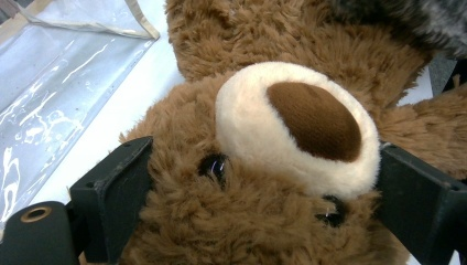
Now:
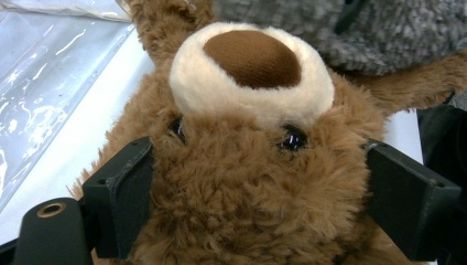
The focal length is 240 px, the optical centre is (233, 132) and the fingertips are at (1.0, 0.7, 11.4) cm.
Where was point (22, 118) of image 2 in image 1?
[39, 129]
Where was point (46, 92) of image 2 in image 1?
[63, 105]
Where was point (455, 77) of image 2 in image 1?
out of view
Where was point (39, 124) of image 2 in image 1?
[55, 135]
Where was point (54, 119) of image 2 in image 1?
[70, 132]
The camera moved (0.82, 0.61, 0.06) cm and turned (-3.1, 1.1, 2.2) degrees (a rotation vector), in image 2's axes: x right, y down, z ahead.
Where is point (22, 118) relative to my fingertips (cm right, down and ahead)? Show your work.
Same point in image 1: (39, 129)
Lens distortion: small
With the camera's turn undone = (39, 129) rotated by (3.1, -1.1, -2.2) degrees = (31, 124)
Parallax in x = 31 - 22 = 9 px, too small to triangulate
Estimated depth ≈ 22.7 cm
Right of the camera ≈ -20.2 cm
Down from the camera ≈ -1.3 cm
From the fingertips = (right, down, depth) - fingertips = (-20.2, -1.3, 22.7) - (1.0, 0.7, 11.4) = (-21.2, -2.0, 11.3) cm
Between the fingers? no
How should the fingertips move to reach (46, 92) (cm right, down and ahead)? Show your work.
Same point in image 1: (63, 105)
Lens distortion: small
With the camera's turn undone = (63, 105) rotated by (3.1, -1.1, -2.2) degrees = (54, 98)
Parallax in x = 54 - 46 = 8 px, too small to triangulate
Estimated depth ≈ 24.2 cm
Right of the camera ≈ -19.1 cm
Down from the camera ≈ -4.1 cm
From the fingertips = (right, down, depth) - fingertips = (-19.1, -4.1, 24.2) - (1.0, 0.7, 11.4) = (-20.1, -4.8, 12.8) cm
Between the fingers? no
